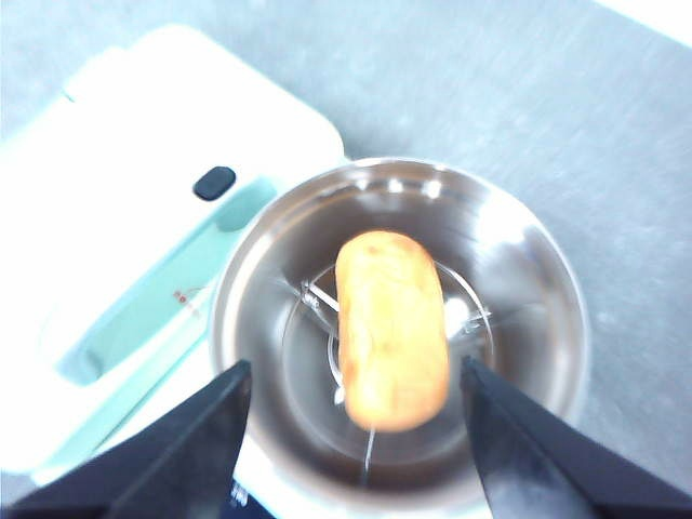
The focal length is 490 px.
[request] gripper has to go left to reach the orange-brown potato @ (391, 328)?
[reply] No.
[request] Is the gripper going to be short of the orange-brown potato @ (391, 328) even after moving 200 mm in the direction it points?
[reply] No.
